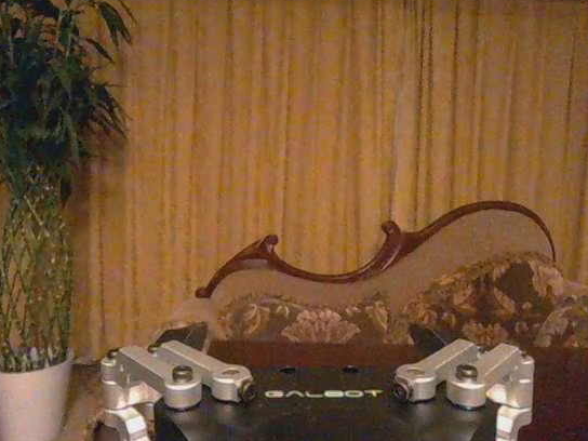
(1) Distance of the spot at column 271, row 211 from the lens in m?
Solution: Roughly 2.50 meters.
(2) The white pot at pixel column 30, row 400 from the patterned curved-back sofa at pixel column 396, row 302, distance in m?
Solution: Roughly 1.60 meters.
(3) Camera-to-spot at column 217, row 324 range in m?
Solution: Roughly 1.68 meters.
